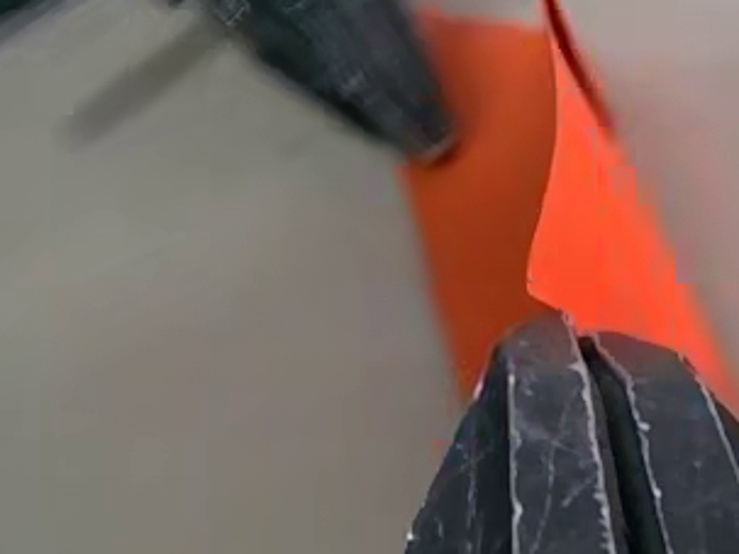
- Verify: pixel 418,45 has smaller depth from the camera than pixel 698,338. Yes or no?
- no
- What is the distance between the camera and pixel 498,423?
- 0.073m
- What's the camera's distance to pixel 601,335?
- 0.084m
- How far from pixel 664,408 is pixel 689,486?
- 0.008m
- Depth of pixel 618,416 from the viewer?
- 0.073m
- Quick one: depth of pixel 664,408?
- 0.071m
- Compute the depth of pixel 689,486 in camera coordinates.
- 0.065m
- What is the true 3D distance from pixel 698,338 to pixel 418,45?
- 0.076m
